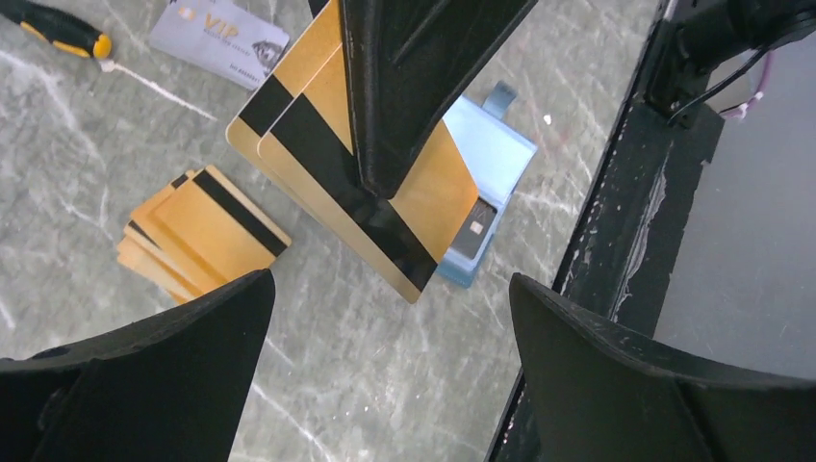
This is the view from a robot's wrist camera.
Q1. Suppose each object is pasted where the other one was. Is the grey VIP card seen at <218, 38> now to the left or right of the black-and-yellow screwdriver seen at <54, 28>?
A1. Left.

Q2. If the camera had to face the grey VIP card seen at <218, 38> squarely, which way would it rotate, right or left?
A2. Left.

